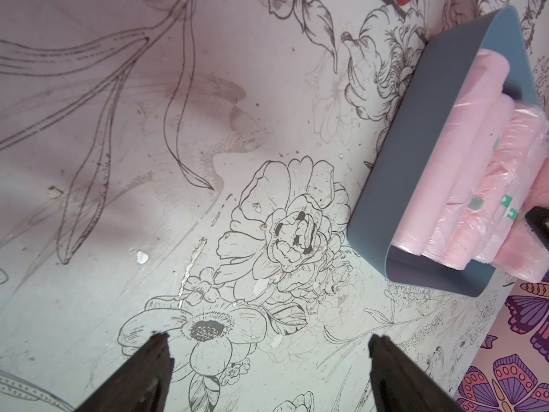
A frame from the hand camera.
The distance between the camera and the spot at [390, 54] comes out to 17 cm.
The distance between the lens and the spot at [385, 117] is 19 cm.
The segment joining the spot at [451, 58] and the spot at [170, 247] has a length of 21 cm.
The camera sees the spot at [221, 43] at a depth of 12 cm.
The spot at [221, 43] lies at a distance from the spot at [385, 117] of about 13 cm.
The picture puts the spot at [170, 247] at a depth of 13 cm.
